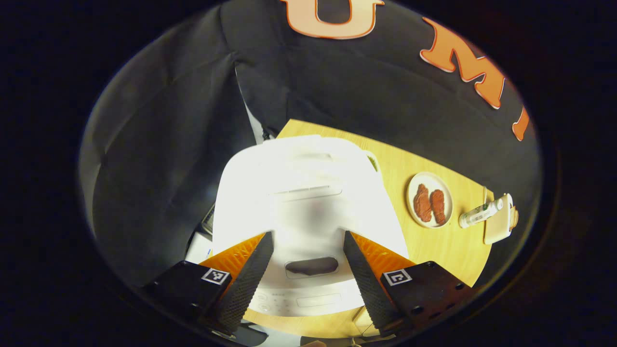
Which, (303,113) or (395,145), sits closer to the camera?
(395,145)

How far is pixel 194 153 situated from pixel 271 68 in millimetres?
534

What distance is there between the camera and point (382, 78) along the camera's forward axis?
33.0 cm

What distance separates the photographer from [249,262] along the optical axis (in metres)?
0.092

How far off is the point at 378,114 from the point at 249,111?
0.686m

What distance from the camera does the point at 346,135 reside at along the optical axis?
518 mm

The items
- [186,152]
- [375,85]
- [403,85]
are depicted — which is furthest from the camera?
[186,152]

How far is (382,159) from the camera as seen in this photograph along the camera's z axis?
18.01 inches

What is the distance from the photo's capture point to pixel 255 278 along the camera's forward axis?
0.087 metres

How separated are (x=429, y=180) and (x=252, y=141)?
3.225 ft

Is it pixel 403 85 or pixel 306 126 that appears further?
pixel 306 126

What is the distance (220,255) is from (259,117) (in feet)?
2.910

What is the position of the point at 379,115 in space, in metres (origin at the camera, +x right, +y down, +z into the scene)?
(0.249, -0.238, 0.463)

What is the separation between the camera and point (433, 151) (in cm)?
45.5

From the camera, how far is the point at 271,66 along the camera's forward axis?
48.5 centimetres

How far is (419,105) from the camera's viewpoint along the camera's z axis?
0.334 m

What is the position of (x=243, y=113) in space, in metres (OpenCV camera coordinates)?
(-0.362, -0.386, 0.740)

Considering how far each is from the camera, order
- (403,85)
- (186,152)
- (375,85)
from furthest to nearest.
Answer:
(186,152), (375,85), (403,85)

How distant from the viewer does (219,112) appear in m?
0.569

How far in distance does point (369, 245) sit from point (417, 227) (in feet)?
1.096

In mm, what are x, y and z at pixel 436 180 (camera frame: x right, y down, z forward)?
(424, 18, 379)

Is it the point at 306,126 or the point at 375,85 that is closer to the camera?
the point at 375,85

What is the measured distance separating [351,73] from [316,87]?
0.165 meters
